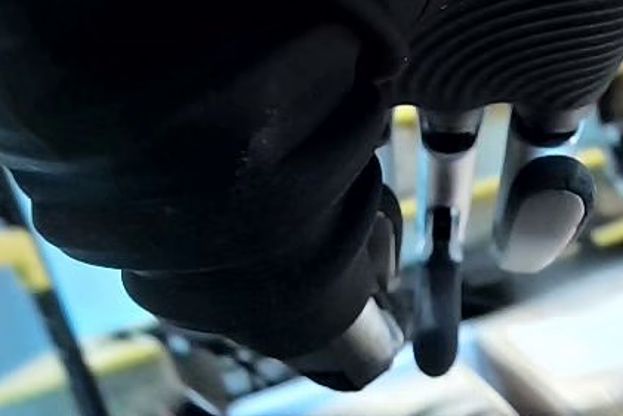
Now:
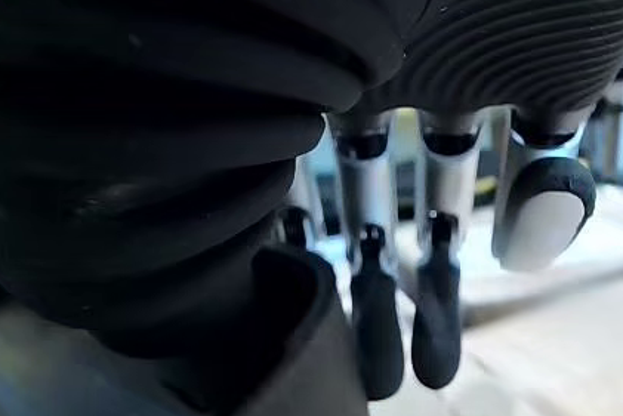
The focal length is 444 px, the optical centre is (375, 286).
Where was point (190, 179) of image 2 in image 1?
on the gripper
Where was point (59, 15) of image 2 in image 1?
on the gripper
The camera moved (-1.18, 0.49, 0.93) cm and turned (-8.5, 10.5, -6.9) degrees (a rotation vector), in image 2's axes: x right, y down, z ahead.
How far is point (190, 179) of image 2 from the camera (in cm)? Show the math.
In image 1: it moves with the camera, so can't triangulate
Depth ~ 5.4 cm
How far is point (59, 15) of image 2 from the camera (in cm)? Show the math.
In image 1: it moves with the camera, so can't triangulate
Depth ~ 4.8 cm
